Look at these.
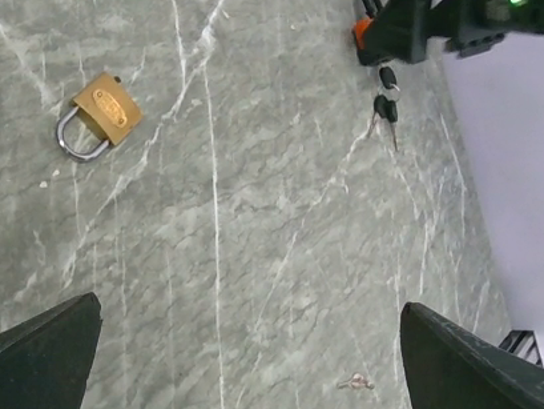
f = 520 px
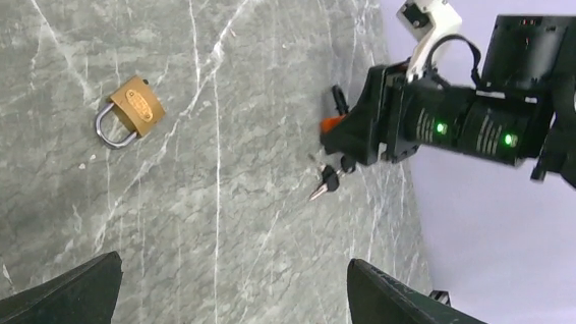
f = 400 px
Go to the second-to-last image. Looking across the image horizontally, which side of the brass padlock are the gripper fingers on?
right

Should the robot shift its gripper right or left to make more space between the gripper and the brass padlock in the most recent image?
right

